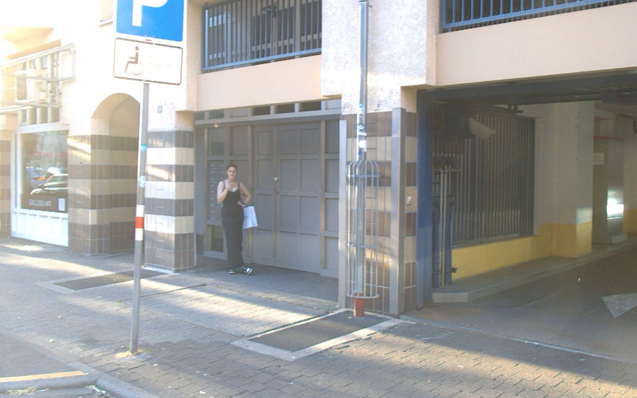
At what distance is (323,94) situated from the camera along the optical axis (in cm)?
720

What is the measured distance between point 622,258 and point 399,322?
19.3 ft

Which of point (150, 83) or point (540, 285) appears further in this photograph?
point (540, 285)

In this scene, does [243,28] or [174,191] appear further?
[174,191]

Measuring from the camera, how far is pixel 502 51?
228 inches

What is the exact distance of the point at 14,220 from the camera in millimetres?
13610

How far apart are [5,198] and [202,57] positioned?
23.2ft

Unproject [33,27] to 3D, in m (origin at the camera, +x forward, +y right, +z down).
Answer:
(11.54, -5.35, -3.08)

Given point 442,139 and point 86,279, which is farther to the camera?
point 86,279

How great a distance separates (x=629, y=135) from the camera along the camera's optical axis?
12.9 m

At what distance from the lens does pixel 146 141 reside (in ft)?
31.2

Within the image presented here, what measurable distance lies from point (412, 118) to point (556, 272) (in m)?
3.86

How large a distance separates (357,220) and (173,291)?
2.71 meters

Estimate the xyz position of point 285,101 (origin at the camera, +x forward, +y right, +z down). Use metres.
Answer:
(7.80, -0.41, -1.18)

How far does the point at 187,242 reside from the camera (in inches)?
365

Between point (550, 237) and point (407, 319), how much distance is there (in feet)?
15.1

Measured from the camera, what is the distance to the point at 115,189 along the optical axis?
11.4 meters

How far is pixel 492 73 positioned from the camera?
5.91 metres

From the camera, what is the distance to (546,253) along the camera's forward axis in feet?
32.5

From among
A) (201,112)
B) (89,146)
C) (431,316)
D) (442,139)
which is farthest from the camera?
(89,146)

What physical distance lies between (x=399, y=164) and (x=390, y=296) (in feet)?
4.32

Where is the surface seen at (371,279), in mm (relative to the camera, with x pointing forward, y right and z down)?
(6638, 570, 819)

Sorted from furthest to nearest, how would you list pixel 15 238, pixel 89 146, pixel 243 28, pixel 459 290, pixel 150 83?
pixel 15 238 > pixel 89 146 > pixel 243 28 > pixel 459 290 > pixel 150 83
